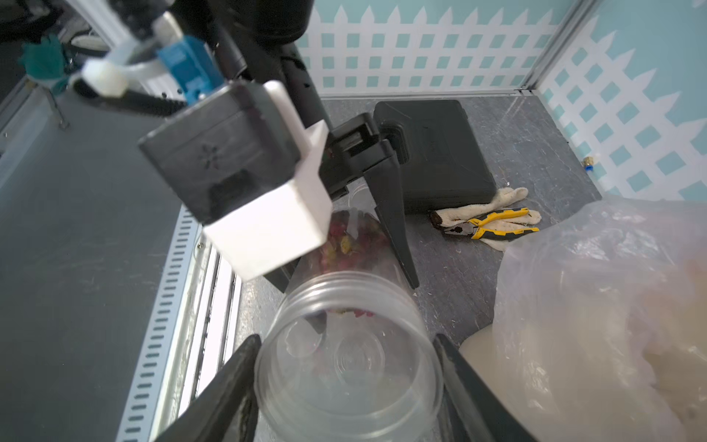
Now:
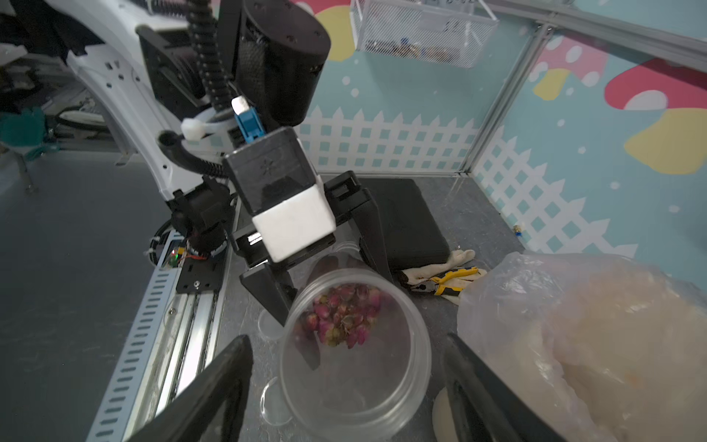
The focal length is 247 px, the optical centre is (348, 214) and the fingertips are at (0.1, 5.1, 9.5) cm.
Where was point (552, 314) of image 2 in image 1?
[650, 294]
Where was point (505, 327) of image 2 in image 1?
[568, 303]
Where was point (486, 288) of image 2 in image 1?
[546, 247]
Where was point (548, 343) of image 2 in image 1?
[638, 339]
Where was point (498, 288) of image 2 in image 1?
[565, 249]
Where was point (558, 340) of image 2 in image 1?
[653, 335]
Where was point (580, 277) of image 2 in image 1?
[700, 240]
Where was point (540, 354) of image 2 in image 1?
[621, 352]
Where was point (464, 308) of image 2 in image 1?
[508, 263]
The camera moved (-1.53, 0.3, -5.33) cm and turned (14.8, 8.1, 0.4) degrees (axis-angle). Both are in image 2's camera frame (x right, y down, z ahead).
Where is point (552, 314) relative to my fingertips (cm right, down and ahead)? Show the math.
Match in image 1: (650, 294)
Lens distortion: small
Without the rotation = (650, 294) rotated by (-14.8, -8.1, -0.4) degrees = (603, 351)
Parallax in x = 603 - 552 = 51 px
Pixels from centre = 603 - 348 = 255 px
Depth = (focal length * move right - pixels from centre * move ahead) / parallax = (247 * (-1.53) - 255 * (-5.33)) / 51 = (-377.91 - (-1359.15)) / 51 = 981.24 / 51 = 19.2 cm
Right of the camera: about 15.9 cm
Down from the camera: about 7.3 cm
Offset = (right, down, depth) - fingertips = (15.9, 7.3, 19.2) - (0.1, 5.1, 9.5) = (15.8, 2.2, 9.7) cm
Between the fingers? no
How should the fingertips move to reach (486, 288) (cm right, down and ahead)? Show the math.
Match in image 1: (546, 247)
Lens distortion: small, but non-square pixels can throw off triangulation
Depth by eye: about 24.8 cm
Right of the camera: about 13.9 cm
Down from the camera: about 7.0 cm
Offset = (right, down, depth) - fingertips = (13.9, 7.0, 24.8) - (0.1, 5.1, 9.5) = (13.8, 1.9, 15.3) cm
Between the fingers? no
